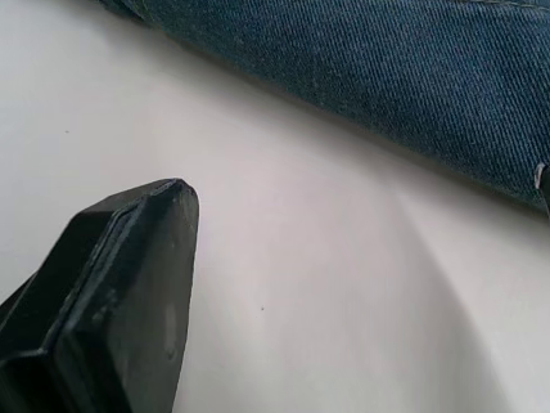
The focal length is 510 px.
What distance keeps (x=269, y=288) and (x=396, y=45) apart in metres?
0.071

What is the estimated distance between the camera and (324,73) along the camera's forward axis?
13.3 cm

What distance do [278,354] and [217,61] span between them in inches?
3.71

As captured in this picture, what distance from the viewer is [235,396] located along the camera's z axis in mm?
113

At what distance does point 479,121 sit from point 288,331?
0.237 feet

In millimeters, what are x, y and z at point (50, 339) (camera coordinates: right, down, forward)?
(-25, 15, 58)

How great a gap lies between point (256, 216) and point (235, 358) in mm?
37

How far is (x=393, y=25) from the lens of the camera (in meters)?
0.126

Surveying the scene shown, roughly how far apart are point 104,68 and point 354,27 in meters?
0.080

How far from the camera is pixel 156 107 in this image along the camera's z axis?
150mm

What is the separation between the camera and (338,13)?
0.129 m

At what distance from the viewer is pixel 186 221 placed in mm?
91

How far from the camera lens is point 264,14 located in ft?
0.436

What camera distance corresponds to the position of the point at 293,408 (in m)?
0.113

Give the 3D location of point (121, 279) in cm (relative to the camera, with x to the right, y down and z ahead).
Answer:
(-1.9, 0.9, 6.5)

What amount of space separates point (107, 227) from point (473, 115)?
95 millimetres

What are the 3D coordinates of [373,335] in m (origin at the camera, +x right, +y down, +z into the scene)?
(0.024, 0.031, 0.121)

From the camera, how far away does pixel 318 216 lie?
13.5 centimetres
